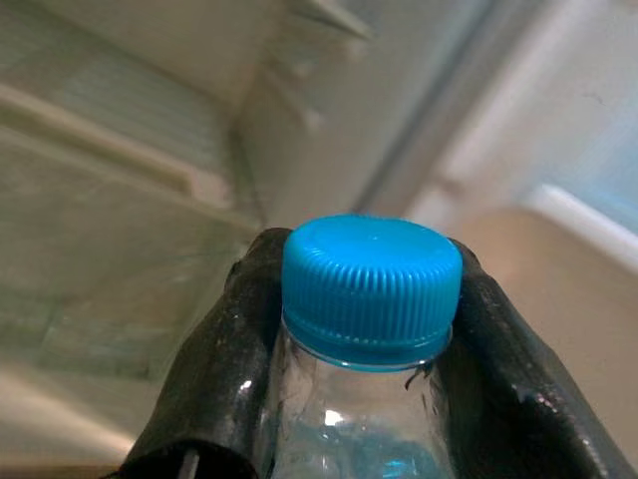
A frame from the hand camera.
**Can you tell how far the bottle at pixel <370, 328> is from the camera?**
6.0 centimeters.

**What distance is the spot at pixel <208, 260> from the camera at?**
35.1 centimeters.

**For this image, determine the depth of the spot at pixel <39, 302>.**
34.2 centimeters.

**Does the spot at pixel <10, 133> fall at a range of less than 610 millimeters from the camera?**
Yes.

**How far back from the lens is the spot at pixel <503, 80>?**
16.0 centimeters.

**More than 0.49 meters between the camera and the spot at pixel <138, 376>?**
No.

